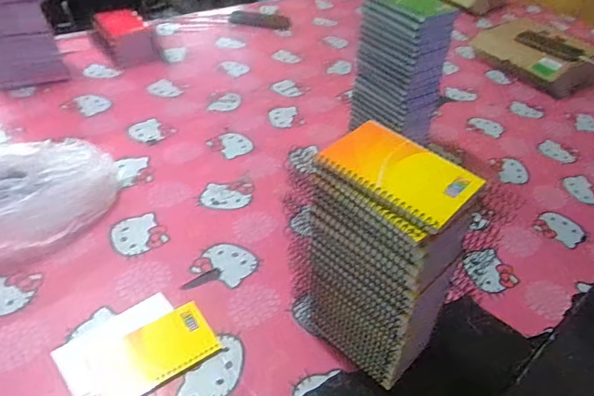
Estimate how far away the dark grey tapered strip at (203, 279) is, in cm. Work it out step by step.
Opposite edges: (180, 287), (221, 272)
True span ≈ 5.8 cm
Span in pixels = √((221 − 180)² + (287 − 272)²) = 44 px
Focal length ≈ 460 px
Distance from the camera = focal length × true span ÷ span in pixels = 460 × 5.8 ÷ 44 = 60.6 cm
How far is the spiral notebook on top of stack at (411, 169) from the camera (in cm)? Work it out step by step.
Opposite edges: (339, 138), (463, 206)
True span ≈ 12.4 cm
Span in pixels = √((463 − 339)² + (206 − 138)²) = 141 px
Distance from the camera = focal length × true span ÷ span in pixels = 460 × 12.4 ÷ 141 = 40.5 cm
